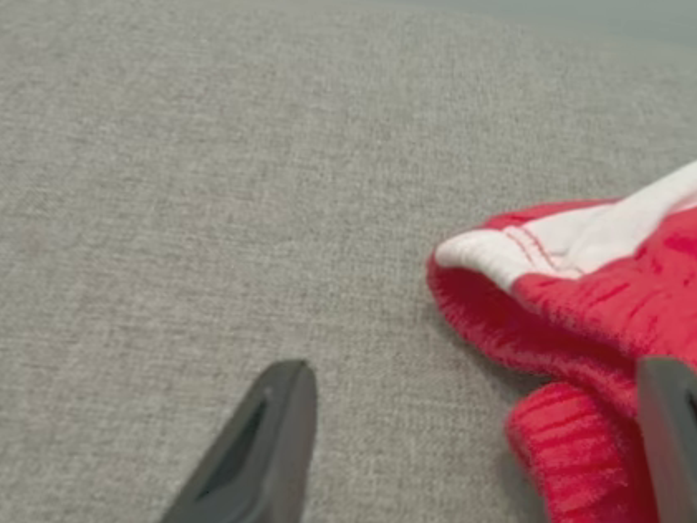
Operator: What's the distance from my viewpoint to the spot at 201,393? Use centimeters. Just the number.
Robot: 15.0
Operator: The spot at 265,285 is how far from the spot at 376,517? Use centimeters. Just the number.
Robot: 5.8
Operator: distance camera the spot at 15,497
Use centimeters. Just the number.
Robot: 13.3
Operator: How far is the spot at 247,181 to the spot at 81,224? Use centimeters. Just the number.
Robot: 3.7
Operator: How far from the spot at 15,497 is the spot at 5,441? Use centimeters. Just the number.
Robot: 1.2
